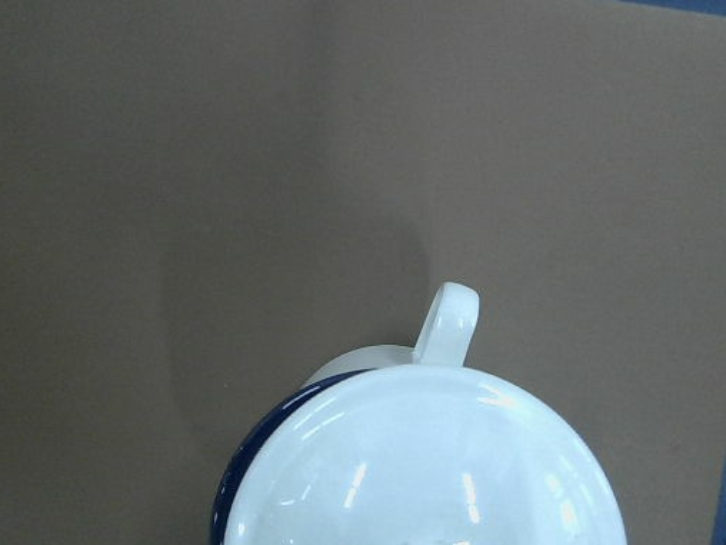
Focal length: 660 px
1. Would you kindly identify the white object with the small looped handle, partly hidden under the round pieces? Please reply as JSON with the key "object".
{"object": "cup"}
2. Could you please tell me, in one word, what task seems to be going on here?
Stacking
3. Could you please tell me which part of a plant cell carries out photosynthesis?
The chloroplast
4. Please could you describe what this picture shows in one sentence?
A shiny white round dish and a dark blue-sided one sit over a white cup with a handle, seen from above on a plain brownish-grey surface.
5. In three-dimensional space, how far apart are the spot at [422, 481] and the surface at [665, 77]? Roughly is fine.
0.22 meters
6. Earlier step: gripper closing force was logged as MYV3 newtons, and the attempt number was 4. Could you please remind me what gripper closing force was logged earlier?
The logged gripper closing force was MYV3 newtons.
